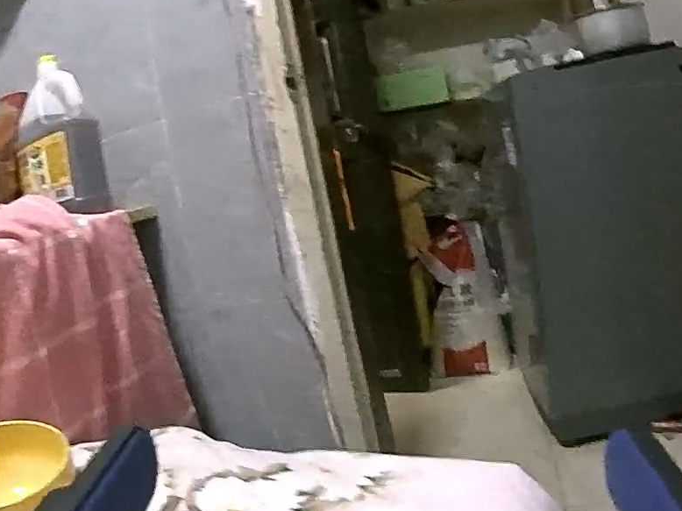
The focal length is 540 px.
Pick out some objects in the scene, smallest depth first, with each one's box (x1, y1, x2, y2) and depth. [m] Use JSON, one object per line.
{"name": "large plastic jug", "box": [18, 55, 113, 214], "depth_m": 0.612}
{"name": "metal pot", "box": [575, 2, 650, 57], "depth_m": 1.059}
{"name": "red and white sack", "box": [421, 221, 512, 378], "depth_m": 1.676}
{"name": "green box", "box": [377, 67, 451, 112], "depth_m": 1.789}

